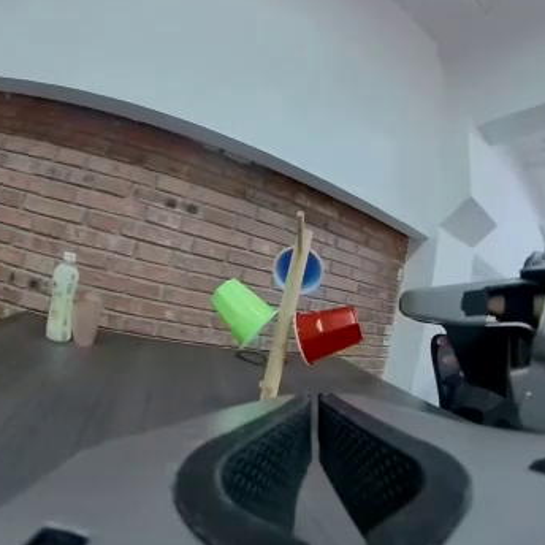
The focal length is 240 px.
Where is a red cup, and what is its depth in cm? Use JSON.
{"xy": [323, 333], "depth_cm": 28.9}
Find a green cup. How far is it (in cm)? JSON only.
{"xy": [241, 311], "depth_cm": 29.3}
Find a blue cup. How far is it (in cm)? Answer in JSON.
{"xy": [281, 268], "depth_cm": 34.4}
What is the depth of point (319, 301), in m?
1.00
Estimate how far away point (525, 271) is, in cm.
12.7
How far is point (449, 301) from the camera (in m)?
0.16
